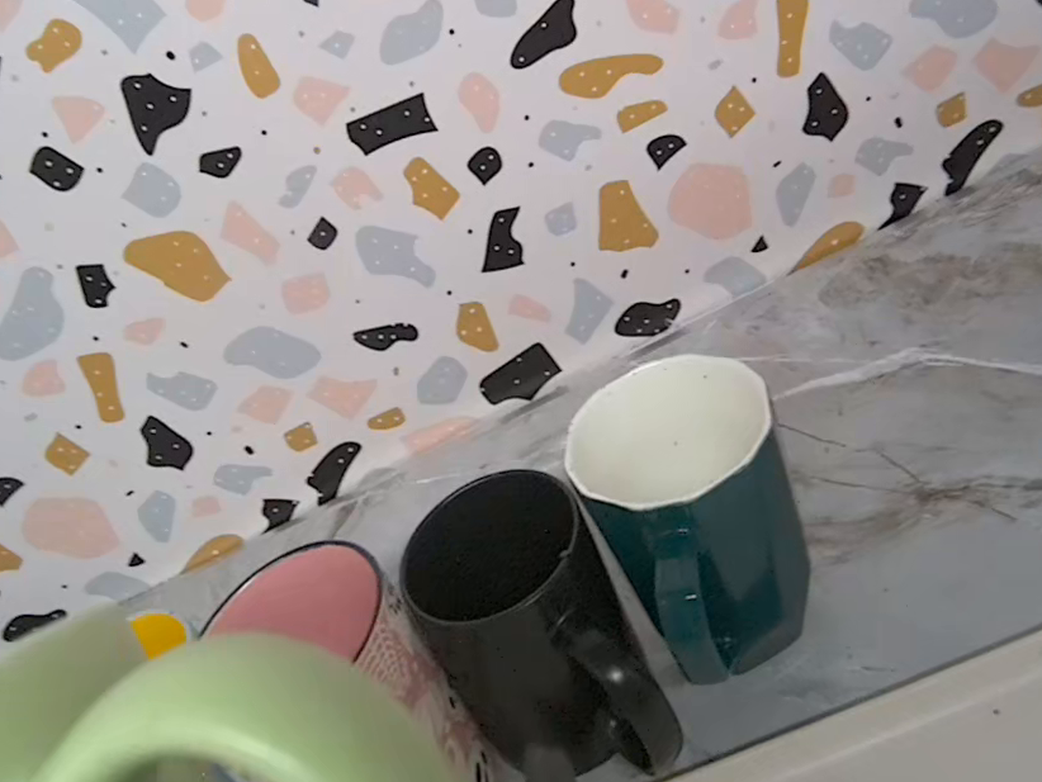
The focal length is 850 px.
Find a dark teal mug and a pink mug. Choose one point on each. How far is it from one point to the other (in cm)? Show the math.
Dark teal mug: pixel (676, 453), depth ≈ 37.5 cm
Pink mug: pixel (321, 595), depth ≈ 36.5 cm
Difference across the image ≈ 16.3 cm
Depth difference = 37.5 − 36.5 = 1.0 cm
Distance = √(difference across the image² + depth difference²) = √(16.3² + 1.0²) = 16.3 cm
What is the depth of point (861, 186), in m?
0.605
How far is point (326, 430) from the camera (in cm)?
61.4
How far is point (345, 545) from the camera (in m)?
0.354
